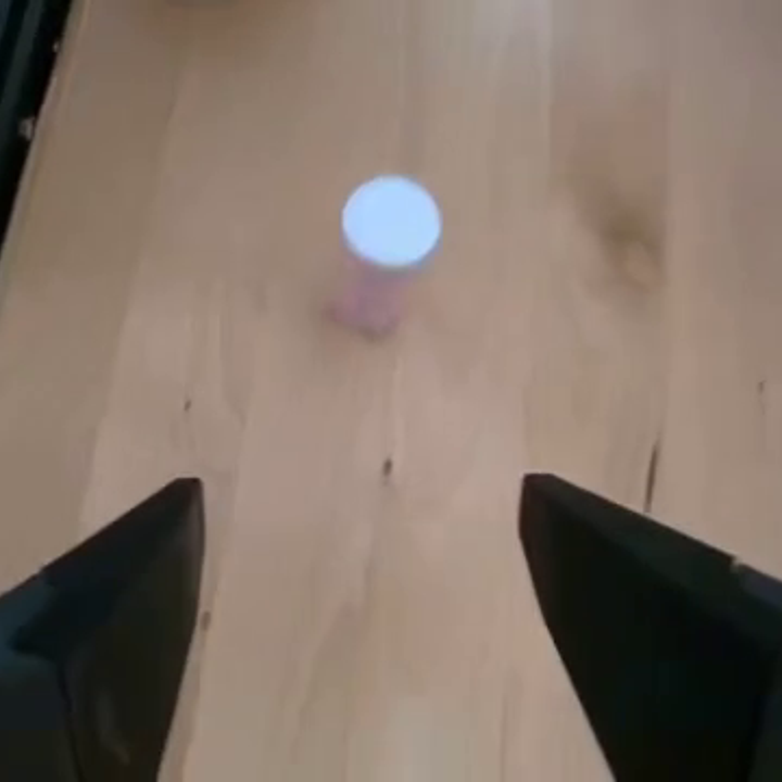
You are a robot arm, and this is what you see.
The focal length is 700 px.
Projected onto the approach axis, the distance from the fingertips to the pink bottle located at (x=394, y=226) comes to 8.9 centimeters.
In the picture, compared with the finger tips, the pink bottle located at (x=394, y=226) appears higher.
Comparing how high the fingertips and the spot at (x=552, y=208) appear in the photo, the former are lower.
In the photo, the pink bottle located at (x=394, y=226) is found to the right of the gripper.
